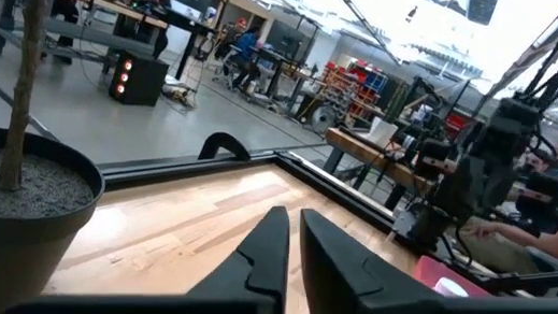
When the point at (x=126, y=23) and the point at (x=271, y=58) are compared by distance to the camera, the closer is the point at (x=126, y=23).
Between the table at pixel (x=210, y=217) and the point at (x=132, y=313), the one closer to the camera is the point at (x=132, y=313).
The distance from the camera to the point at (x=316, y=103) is 5.28 meters.
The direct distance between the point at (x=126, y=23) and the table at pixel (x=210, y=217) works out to 4.18 meters.
